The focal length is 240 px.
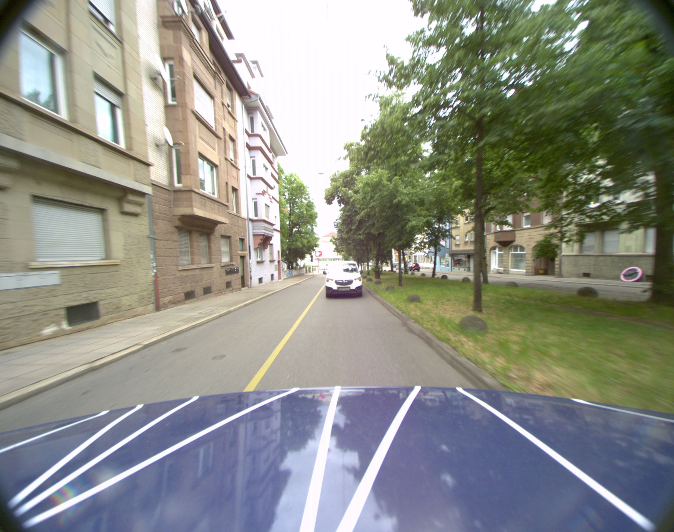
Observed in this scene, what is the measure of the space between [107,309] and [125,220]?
2769mm

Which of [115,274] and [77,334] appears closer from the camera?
[77,334]

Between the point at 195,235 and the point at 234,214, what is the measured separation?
4366mm

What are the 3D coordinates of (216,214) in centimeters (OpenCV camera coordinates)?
(-586, -261, 1141)

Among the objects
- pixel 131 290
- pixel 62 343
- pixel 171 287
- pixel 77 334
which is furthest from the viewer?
pixel 171 287

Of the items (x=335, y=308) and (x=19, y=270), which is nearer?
(x=19, y=270)

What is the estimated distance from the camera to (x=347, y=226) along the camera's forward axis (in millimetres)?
20392

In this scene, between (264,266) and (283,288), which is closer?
(283,288)

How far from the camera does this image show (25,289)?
199 inches

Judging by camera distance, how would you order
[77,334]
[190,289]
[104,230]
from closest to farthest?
[77,334] → [104,230] → [190,289]

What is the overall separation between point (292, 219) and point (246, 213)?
1944cm

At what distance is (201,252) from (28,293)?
272 inches

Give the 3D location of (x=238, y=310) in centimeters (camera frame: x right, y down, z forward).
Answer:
(-410, 170, 969)

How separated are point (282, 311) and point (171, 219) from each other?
5.79 metres

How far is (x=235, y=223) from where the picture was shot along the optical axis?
1537 centimetres

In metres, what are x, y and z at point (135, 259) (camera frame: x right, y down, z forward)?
(-6.68, -0.31, 7.81)

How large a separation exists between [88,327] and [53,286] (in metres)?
1.35

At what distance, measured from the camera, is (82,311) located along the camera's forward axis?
6.37 meters

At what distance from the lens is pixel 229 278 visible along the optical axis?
14.4 m

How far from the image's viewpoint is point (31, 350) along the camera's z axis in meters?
5.08

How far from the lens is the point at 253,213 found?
1847 cm

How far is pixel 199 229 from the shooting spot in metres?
11.1

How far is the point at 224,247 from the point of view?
14.3 m
